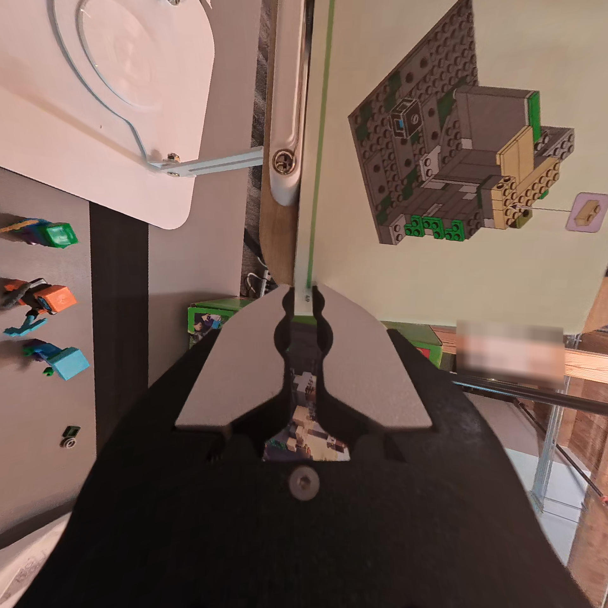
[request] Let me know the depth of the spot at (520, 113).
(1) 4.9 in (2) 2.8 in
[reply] (1)
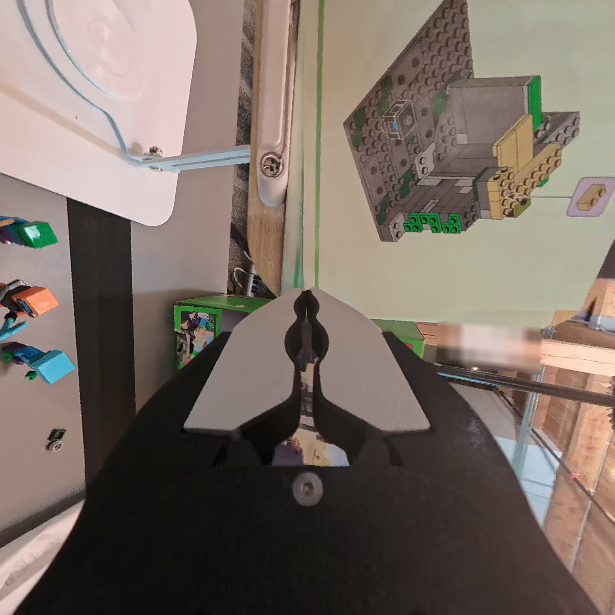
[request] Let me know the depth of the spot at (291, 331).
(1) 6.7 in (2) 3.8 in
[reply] (2)
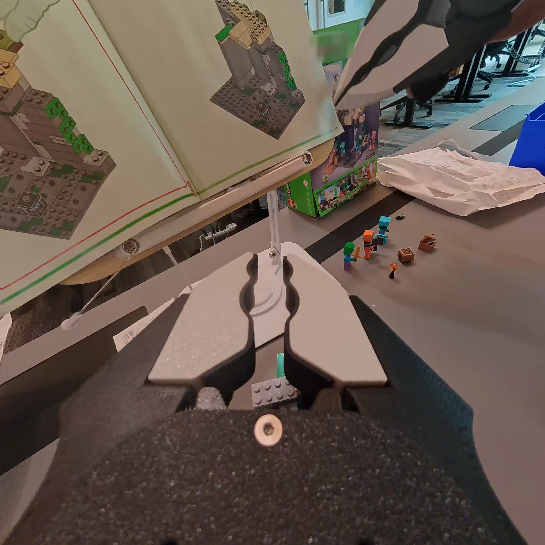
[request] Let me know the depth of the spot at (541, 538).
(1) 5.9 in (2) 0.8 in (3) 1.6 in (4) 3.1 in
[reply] (1)
